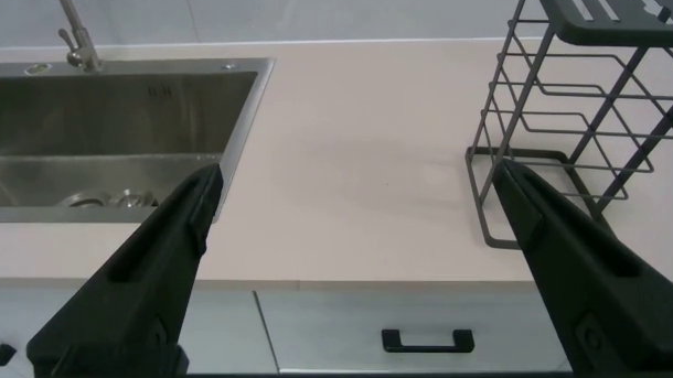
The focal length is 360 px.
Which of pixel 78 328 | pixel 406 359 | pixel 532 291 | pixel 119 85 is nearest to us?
pixel 78 328

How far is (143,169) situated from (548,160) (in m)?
0.69

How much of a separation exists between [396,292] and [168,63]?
0.61 meters

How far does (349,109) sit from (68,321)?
0.50 metres

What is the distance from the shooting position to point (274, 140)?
484 millimetres

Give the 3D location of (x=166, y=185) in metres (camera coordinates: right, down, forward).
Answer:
(-0.315, -0.006, 0.664)

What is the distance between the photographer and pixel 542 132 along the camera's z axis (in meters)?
0.49

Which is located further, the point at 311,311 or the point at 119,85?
the point at 119,85

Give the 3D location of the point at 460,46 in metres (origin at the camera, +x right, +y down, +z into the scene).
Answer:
(0.251, -0.288, 0.733)

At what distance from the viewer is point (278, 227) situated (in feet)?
1.20

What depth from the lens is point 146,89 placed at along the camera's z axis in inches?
26.10

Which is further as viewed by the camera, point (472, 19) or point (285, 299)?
point (472, 19)

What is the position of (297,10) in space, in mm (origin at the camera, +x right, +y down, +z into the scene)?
(-78, -356, 723)

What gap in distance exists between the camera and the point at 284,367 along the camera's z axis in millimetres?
473

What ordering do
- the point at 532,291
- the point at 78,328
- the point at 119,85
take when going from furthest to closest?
the point at 119,85 → the point at 532,291 → the point at 78,328

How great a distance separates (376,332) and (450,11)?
0.65 m

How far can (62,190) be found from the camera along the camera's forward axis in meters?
0.66

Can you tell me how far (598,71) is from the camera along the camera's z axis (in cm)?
64.0

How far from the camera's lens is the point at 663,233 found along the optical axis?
358 mm

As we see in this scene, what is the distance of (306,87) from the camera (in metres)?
0.60

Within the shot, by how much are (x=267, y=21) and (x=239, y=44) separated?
75mm

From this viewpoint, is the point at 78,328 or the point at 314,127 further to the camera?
the point at 314,127

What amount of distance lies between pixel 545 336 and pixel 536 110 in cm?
32.1
